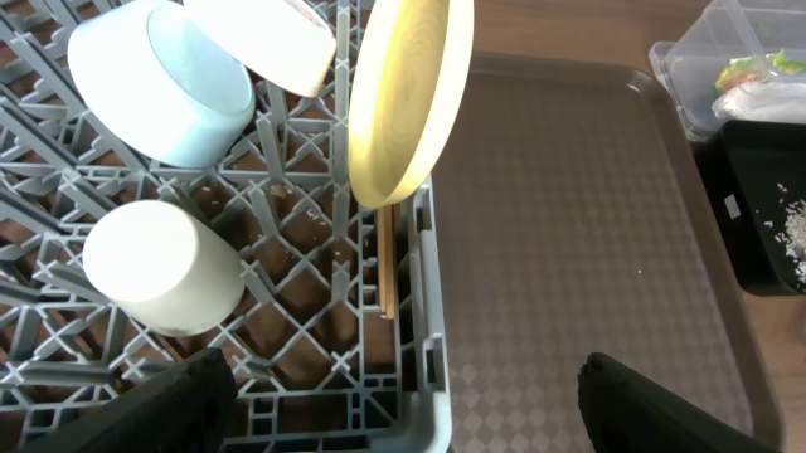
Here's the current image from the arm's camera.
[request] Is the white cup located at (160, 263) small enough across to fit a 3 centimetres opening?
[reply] no
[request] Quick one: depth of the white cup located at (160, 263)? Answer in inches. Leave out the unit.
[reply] 8.6
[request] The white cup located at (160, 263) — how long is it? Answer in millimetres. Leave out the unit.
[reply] 99
